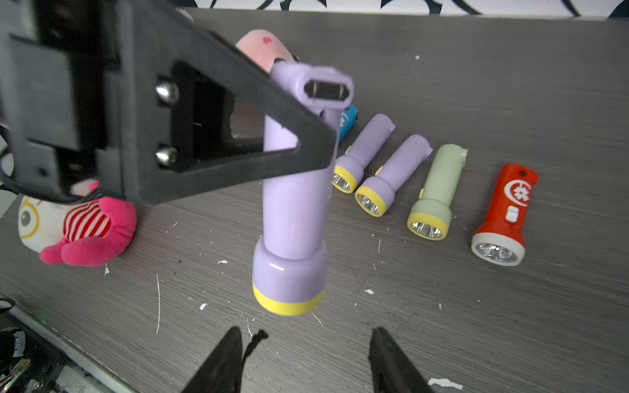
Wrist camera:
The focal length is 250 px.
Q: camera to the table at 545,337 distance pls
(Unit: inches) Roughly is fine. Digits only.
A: 10
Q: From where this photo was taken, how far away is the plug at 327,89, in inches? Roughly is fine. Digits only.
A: 4
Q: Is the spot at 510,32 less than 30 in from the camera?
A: yes
